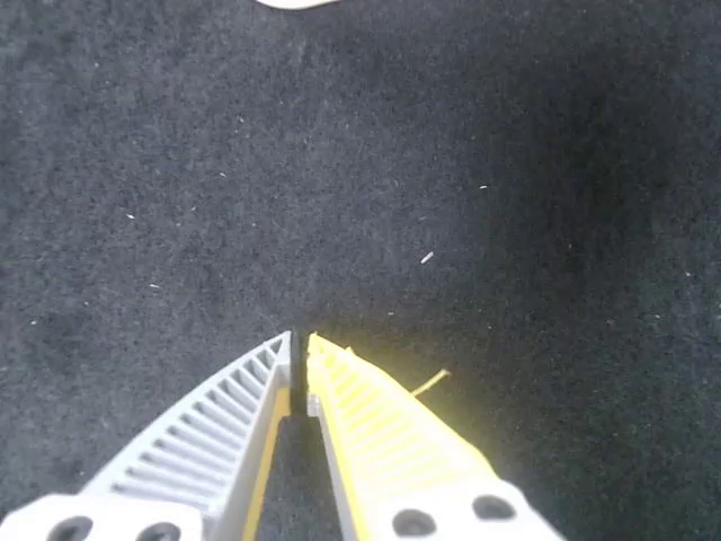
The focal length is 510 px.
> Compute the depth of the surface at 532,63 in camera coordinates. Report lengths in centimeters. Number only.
14.5
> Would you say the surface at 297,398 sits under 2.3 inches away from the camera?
nope
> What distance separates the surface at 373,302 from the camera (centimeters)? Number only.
14.0
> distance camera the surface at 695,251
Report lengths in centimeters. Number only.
14.4
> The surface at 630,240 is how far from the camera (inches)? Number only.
5.6
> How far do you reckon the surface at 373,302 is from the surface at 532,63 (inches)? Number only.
3.2
